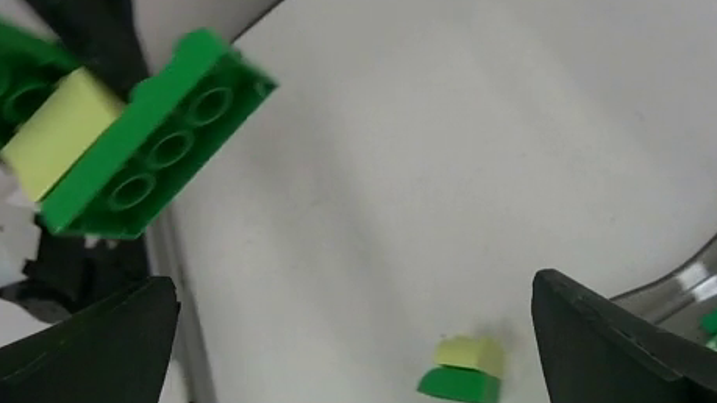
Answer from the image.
To move the pale yellow-green lego @ (82, 108) away from the middle of the image, do I slide it right or left? -> left
If this photo were printed as a transparency, would the green brick @ (181, 114) appear on the right or left when viewed face-up? -> left
